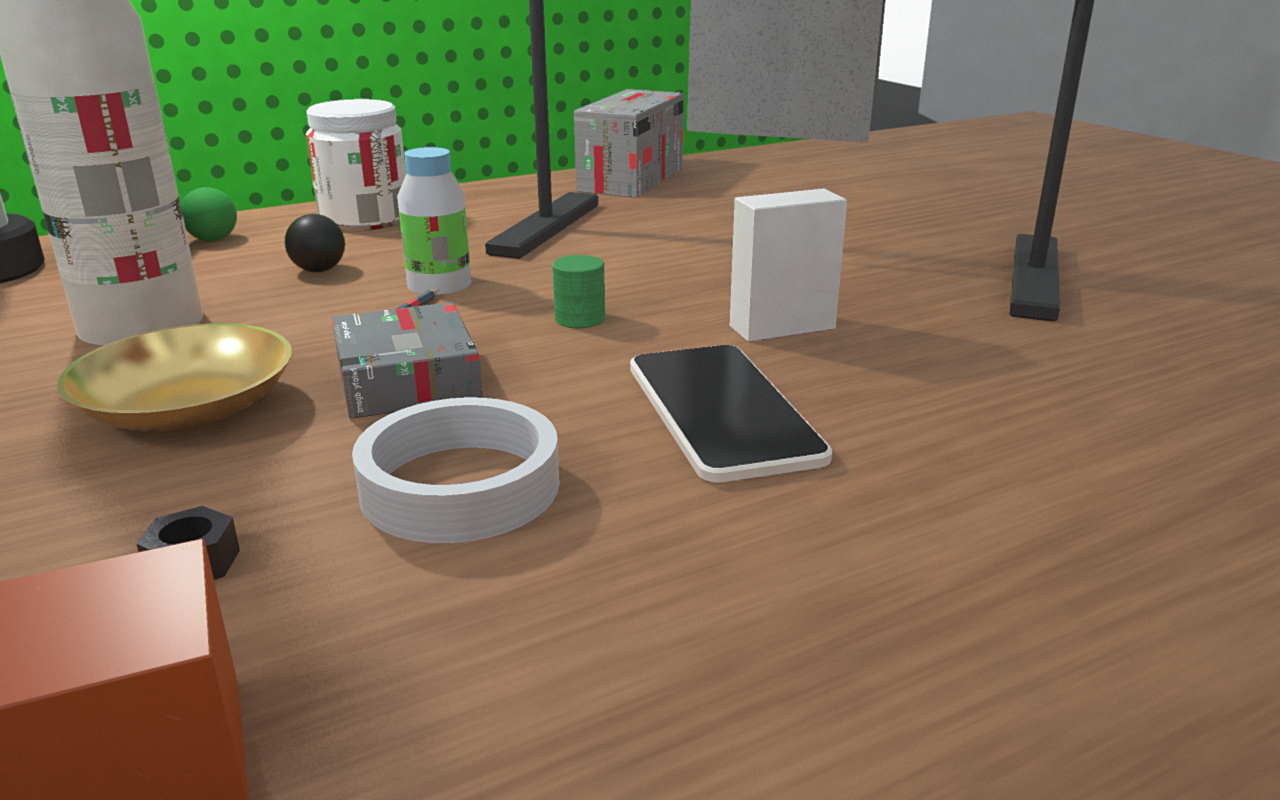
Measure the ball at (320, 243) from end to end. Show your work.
Real size ~ 4.2 cm
Edge pixels: (284, 243), (344, 243)
Apparent size = 344 - 284 = 60 px
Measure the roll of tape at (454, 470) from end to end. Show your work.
Real size ~ 8.7 cm
Edge pixels: (356, 481), (557, 459)
Apparent size = sqrt((557 - 356)**2 + (481 - 459)**2) = 202 px
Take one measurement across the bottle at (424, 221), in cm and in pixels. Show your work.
Real size ~ 4.4 cm
Edge pixels: (400, 224), (465, 217)
Apparent size = sqrt((465 - 400)**2 + (224 - 217)**2) = 65 px
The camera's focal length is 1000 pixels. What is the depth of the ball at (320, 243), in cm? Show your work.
Depth = focal length * real size / apparent size = 1000 * 4.2 / 60 = 70.0 cm
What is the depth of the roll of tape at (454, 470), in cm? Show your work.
Depth = focal length * real size / apparent size = 1000 * 8.7 / 202 = 43.1 cm
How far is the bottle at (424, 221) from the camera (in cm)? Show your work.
Depth = focal length * real size / apparent size = 1000 * 4.4 / 65 = 67.7 cm
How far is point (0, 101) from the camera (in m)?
1.069
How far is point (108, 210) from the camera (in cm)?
58.7
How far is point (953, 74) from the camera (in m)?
4.863
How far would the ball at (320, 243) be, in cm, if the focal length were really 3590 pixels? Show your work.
Depth = focal length * real size / apparent size = 3590 * 4.2 / 60 = 251.3 cm
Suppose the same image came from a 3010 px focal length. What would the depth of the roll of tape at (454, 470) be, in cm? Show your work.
Depth = focal length * real size / apparent size = 3010 * 8.7 / 202 = 129.6 cm
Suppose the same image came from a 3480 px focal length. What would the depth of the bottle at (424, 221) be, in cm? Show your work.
Depth = focal length * real size / apparent size = 3480 * 4.4 / 65 = 235.6 cm
